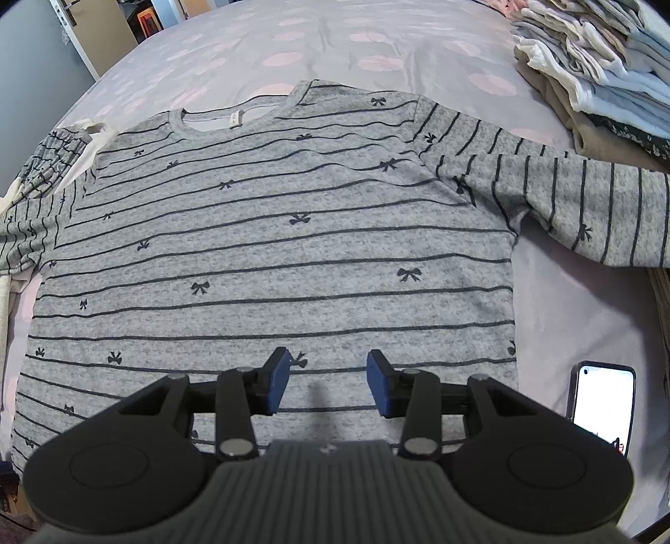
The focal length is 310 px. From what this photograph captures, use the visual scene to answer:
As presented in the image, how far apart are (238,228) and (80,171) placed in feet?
1.281

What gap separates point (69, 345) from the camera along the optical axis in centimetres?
24.0

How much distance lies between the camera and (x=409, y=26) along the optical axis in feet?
1.523

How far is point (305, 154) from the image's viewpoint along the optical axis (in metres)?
0.291

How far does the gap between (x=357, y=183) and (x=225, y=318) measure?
15.6 centimetres

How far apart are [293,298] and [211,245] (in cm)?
9.3

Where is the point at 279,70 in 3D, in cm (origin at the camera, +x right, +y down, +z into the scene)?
(-8.1, -34.5, 41.8)

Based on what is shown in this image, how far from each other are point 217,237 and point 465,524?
0.266 meters

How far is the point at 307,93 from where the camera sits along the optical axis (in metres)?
0.337

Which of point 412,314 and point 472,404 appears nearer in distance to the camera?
point 472,404

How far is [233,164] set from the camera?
11.88 inches

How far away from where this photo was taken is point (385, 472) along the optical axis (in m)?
0.048

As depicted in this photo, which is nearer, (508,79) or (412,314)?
(412,314)

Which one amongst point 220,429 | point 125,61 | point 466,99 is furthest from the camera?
point 125,61

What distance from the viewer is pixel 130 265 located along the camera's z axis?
26.5 cm

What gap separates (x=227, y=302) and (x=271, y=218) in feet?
0.264

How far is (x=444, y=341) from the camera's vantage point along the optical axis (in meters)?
0.196

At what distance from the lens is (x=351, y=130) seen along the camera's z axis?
0.980ft

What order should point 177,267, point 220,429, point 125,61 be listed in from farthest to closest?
point 125,61, point 177,267, point 220,429

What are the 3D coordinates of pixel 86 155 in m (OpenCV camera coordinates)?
(-0.421, -0.225, 0.391)

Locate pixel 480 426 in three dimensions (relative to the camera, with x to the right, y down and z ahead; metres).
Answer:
(0.035, 0.033, 0.061)

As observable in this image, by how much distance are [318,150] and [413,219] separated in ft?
0.405

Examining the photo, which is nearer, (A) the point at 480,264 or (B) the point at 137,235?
(A) the point at 480,264
